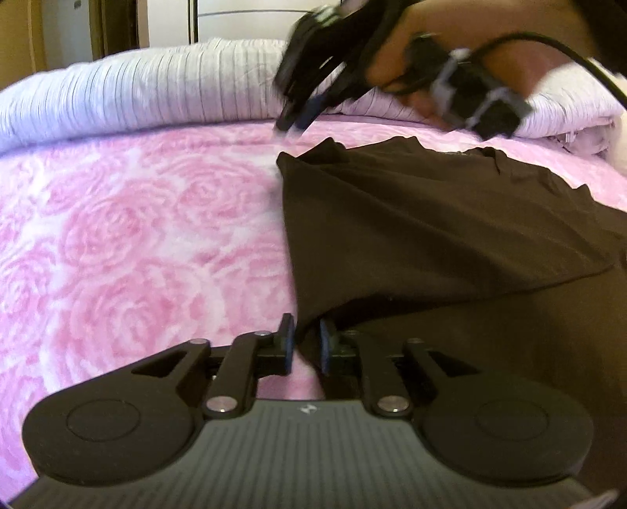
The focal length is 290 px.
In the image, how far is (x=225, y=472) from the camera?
4.3 centimetres

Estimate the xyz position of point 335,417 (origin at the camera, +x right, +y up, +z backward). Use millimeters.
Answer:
(5, -35, -58)

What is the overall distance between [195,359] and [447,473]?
0.072m

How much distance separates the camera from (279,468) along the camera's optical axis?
0.149 ft

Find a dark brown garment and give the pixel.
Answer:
[450, 234]

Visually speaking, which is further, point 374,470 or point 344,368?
point 344,368

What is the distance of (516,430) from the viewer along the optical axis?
46 mm

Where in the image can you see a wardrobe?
(234, 19)

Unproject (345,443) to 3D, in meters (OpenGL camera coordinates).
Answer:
(0.007, -0.038, -0.052)

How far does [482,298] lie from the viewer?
16.5 cm

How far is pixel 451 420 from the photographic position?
0.180ft

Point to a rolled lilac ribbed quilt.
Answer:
[156,93]

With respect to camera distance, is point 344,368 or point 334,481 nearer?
point 334,481

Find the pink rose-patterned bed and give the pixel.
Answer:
(137, 234)

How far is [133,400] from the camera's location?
2.19 inches

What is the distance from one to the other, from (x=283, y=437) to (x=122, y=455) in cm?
3.6

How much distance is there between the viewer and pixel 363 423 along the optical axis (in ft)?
0.185

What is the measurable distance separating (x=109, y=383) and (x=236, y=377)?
0.118 ft

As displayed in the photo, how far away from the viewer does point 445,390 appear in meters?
0.063
